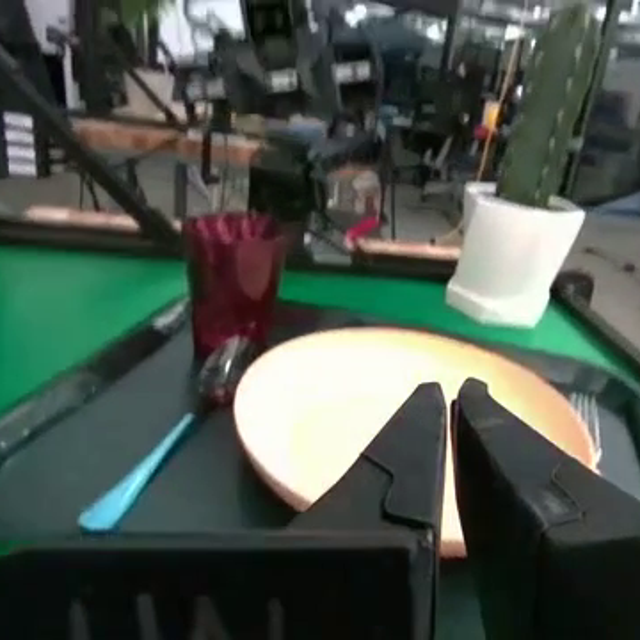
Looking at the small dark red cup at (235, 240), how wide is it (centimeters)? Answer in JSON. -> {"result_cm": 7}
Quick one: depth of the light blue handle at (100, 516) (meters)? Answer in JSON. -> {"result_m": 0.33}
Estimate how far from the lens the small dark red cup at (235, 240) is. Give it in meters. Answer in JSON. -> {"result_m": 0.45}
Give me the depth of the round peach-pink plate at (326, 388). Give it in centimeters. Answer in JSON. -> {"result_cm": 47}
